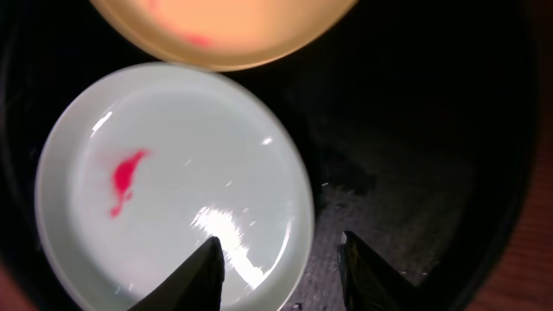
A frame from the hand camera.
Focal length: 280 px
From the fingertips, how would one move along the gripper's axes to arrive at the yellow plate at (x=225, y=31)? -> left by 3.0 cm, then up by 6.9 cm, then forward by 11.1 cm
What side-to-side motion aligns the claw with the tray at (x=415, y=173)? -> right by 8.4 cm
find the forward offset of the tray at (x=415, y=173) from the fingertips along the gripper's pointing direction -> 7.6 cm
